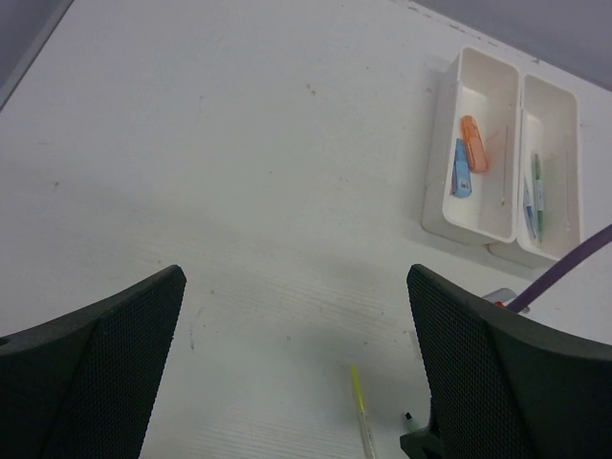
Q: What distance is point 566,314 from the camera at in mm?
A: 489 mm
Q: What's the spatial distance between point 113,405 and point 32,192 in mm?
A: 361 mm
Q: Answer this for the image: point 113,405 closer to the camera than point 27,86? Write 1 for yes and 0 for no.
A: 1
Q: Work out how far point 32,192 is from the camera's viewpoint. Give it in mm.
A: 368 mm
